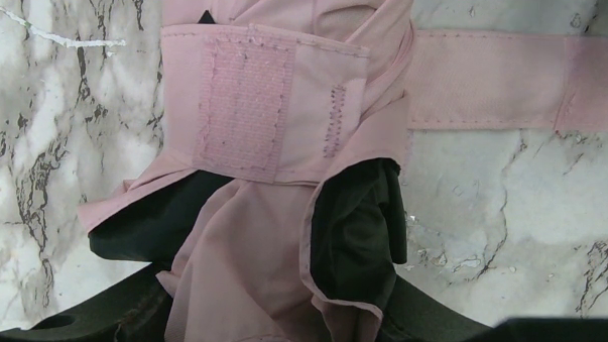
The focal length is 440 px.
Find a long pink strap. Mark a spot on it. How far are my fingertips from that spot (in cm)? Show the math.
Where the fingertips would meet: at (271, 238), depth ≈ 14.9 cm
Long pink strap: at (491, 80), depth ≈ 13.5 cm
Forward = object depth - fingertip depth = 13.5 - 14.9 = -1.4 cm
Right of the fingertips ≈ 6.9 cm
Down from the fingertips ≈ -5.1 cm
Distance = sqrt(forward^2 + right^2 + down^2) = sqrt((-1.4)^2 + 6.9^2 + (-5.1)^2) = 8.7 cm
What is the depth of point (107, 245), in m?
0.107
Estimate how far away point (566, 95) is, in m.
0.135
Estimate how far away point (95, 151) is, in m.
0.152
